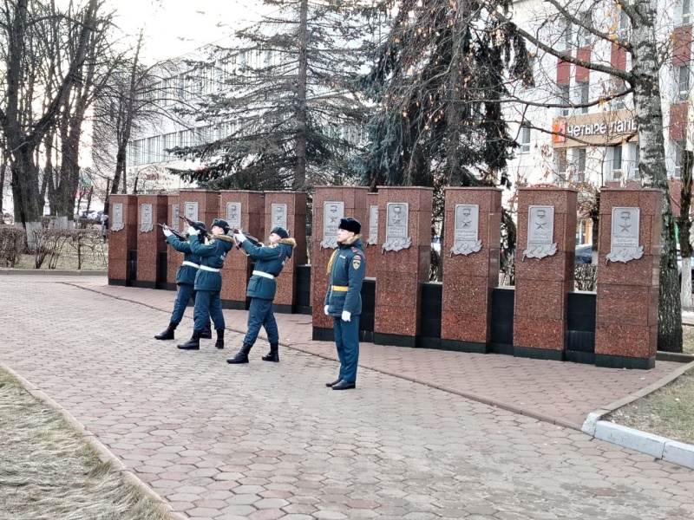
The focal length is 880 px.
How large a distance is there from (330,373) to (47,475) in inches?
199

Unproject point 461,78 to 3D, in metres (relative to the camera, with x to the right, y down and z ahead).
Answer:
(2.25, -3.55, 17.12)

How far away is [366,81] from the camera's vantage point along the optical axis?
75.3 feet

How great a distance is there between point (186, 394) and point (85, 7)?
26.9 m

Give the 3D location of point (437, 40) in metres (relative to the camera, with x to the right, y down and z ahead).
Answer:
(1.94, -4.71, 18.75)

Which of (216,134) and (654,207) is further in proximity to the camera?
(216,134)

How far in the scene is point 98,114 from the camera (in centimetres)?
3089

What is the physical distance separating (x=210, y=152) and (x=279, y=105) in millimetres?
2990

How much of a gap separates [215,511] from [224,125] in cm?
2798

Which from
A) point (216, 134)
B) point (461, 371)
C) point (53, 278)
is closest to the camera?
point (461, 371)

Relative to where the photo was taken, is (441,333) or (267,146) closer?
(441,333)

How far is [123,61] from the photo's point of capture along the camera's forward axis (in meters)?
30.0

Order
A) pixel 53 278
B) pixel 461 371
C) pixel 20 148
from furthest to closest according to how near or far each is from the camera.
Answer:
1. pixel 20 148
2. pixel 53 278
3. pixel 461 371

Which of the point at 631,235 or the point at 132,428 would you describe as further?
the point at 631,235

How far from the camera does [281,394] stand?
9.16m

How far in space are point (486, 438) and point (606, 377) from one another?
3.61m

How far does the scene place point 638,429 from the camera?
778 cm

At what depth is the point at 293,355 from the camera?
12156 millimetres

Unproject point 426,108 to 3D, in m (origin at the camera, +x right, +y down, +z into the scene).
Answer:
(1.77, -3.38, 19.53)

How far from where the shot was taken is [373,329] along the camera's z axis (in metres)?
13.6

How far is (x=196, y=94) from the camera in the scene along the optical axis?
115 feet

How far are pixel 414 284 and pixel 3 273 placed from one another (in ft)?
54.1

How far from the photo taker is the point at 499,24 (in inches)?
547
